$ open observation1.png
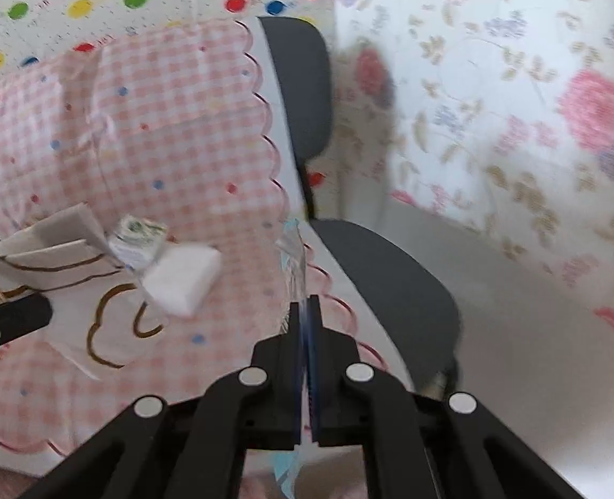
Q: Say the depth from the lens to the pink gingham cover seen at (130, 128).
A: ~41.5 centimetres
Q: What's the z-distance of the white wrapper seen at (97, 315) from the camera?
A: ~15.6 centimetres
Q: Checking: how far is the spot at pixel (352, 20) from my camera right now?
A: ~62.7 centimetres
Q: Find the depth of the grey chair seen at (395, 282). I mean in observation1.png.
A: ~35.6 centimetres
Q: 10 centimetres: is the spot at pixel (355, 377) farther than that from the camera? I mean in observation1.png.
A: No
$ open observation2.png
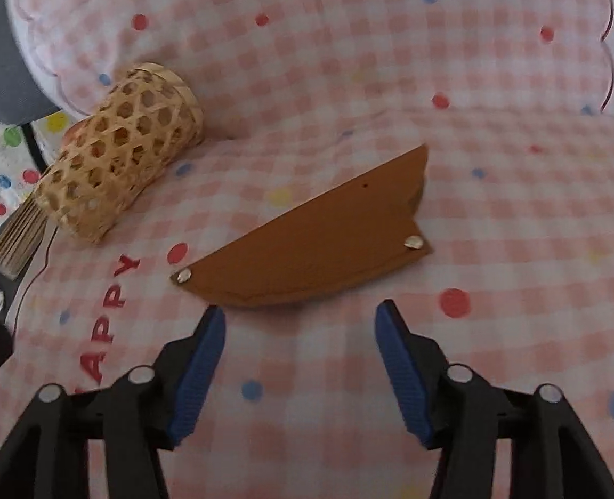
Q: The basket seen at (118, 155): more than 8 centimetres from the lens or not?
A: Yes
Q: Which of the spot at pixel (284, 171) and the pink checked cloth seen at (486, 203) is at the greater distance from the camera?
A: The spot at pixel (284, 171)
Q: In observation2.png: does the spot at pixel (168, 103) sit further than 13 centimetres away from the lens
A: Yes
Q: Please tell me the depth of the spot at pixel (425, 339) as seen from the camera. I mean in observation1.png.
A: ~28.5 centimetres
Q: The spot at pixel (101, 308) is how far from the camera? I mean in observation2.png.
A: ~17.2 centimetres
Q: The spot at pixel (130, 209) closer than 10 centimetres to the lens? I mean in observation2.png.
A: No
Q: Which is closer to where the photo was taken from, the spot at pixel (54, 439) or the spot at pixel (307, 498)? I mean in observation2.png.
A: The spot at pixel (54, 439)
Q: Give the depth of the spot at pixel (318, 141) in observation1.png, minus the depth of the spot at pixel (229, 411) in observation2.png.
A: 39.4 centimetres
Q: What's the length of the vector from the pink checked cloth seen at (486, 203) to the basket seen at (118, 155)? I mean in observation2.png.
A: ~23.5 centimetres
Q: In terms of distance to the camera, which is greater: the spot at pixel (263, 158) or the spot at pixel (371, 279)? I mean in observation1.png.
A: The spot at pixel (263, 158)
